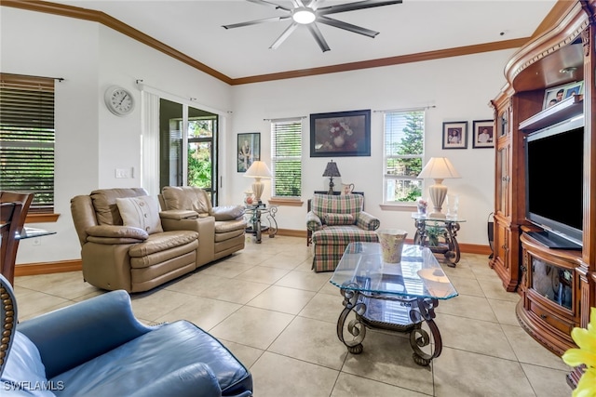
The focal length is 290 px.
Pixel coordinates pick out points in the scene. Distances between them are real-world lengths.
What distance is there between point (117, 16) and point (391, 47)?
3.65 meters

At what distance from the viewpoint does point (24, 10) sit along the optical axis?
321 centimetres

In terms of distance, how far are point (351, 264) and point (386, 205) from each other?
268 centimetres

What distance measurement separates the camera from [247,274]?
330 centimetres

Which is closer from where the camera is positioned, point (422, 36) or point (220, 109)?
point (422, 36)

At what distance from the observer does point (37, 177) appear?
3.35m

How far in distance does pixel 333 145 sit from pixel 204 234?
8.89 feet

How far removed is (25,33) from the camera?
10.6ft

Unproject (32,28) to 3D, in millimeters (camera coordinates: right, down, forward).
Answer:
(-3001, -1924, 3240)

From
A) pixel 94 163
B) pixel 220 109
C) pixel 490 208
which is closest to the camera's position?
pixel 94 163

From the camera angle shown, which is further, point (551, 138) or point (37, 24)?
point (37, 24)

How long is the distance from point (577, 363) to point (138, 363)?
128cm

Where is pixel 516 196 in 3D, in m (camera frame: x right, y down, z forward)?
(2.13, -0.02, 2.80)

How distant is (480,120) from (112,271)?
195 inches

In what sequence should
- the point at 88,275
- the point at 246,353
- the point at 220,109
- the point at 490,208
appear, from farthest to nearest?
1. the point at 220,109
2. the point at 490,208
3. the point at 88,275
4. the point at 246,353

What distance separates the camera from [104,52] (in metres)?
3.51

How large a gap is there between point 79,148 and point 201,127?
2089 mm

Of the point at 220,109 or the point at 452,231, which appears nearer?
the point at 452,231

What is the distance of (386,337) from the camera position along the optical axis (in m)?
2.02

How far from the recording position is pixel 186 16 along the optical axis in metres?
3.47

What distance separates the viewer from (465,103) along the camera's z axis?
4.25 meters

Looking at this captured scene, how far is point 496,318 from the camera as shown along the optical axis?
2287mm

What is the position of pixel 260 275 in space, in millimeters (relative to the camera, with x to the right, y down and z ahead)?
(-429, 879, 3266)
